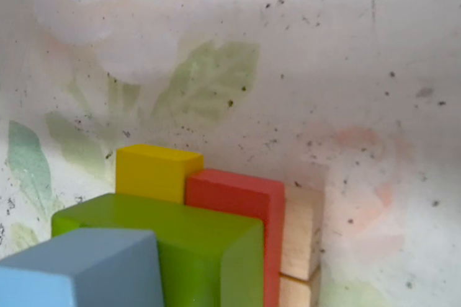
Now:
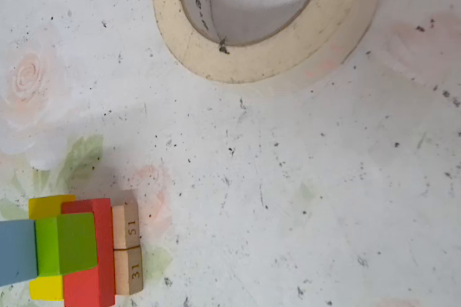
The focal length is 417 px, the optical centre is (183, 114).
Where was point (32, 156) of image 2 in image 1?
[107, 55]
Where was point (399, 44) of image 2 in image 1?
out of view
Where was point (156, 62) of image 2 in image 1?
out of view
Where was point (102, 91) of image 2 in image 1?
out of view
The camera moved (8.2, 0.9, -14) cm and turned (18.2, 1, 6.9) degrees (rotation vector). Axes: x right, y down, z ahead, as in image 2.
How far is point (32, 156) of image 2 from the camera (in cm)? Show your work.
In image 1: (107, 55)
Lens distortion: small
Without the rotation = (107, 55) rotated by (-18.2, -1, -6.9) degrees = (100, 199)
Disparity in x = 100 - 32 = 68 px
Pixels from centre = 100 - 183 = -83 px
Depth = (focal length × move right - pixels from centre × move ahead) / disparity = (417 × 8.2 - (-83) × (-14)) / 68 = (3419.4 - 1162) / 68 = 2257.4 / 68 = 33.2 cm
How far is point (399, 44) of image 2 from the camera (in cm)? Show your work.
In image 1: out of view, so can't triangulate
Depth ≈ 20.3 cm
